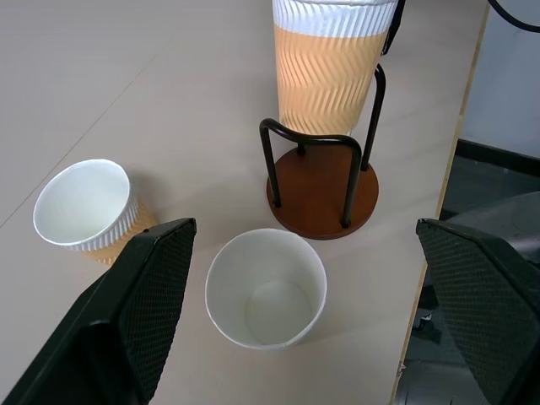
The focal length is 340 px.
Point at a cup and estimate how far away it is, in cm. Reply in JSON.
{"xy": [89, 210], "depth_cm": 28.0}
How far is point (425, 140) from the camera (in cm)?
33.6
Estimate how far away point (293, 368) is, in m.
0.251
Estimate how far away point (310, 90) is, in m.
0.191
